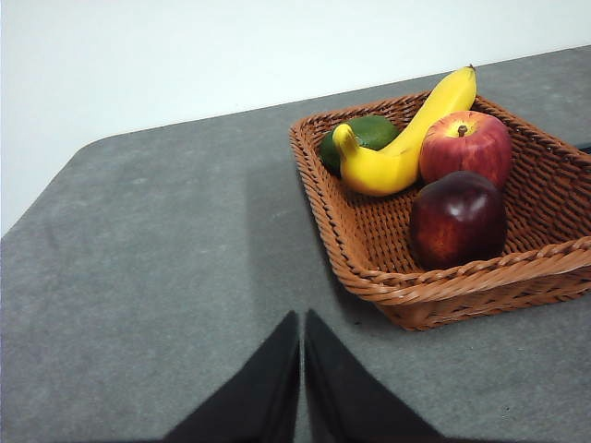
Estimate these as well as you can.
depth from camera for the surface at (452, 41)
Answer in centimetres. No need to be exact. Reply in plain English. Looks like 69 cm.
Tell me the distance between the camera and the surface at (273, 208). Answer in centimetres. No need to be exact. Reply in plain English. It's roughly 42 cm from the lens.
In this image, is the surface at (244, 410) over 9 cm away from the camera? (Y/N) N
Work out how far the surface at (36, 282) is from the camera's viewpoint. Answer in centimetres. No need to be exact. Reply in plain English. Its depth is about 37 cm.
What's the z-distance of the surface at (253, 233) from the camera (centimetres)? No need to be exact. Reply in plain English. Somewhere near 39 cm.
